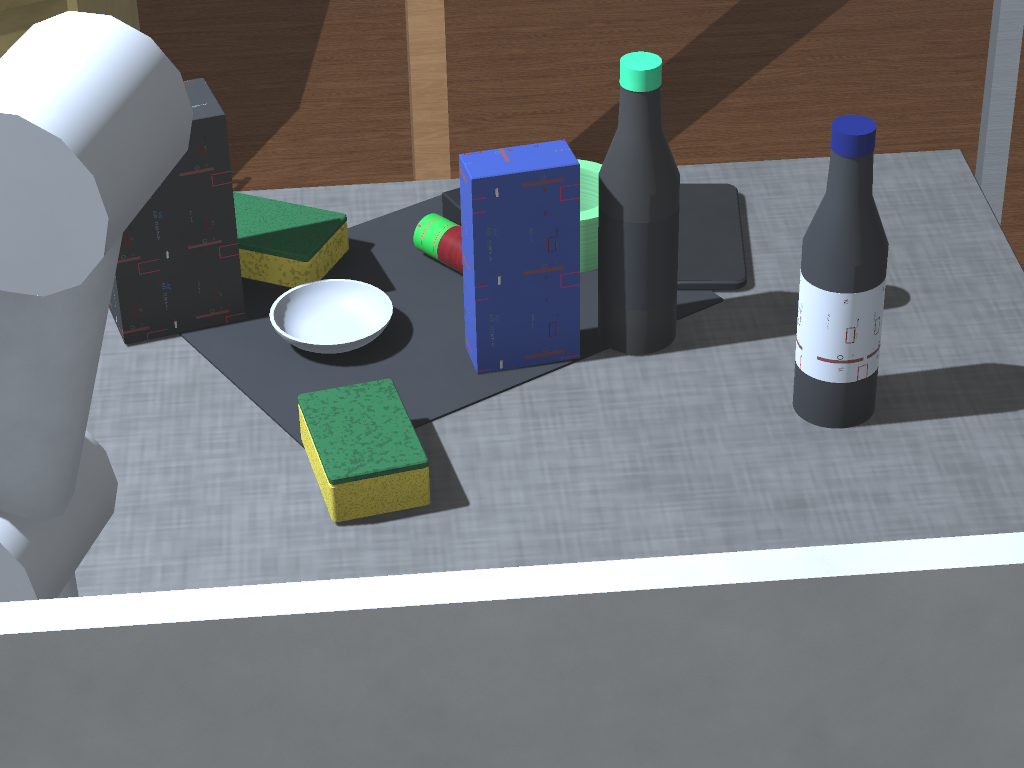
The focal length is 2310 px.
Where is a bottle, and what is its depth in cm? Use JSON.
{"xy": [842, 288], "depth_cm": 160.3}
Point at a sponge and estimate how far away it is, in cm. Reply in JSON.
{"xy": [364, 450], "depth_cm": 158.8}
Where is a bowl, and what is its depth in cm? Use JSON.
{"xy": [331, 315], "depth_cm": 179.7}
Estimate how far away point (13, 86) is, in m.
1.144
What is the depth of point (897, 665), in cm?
95.6
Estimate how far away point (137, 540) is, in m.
1.576
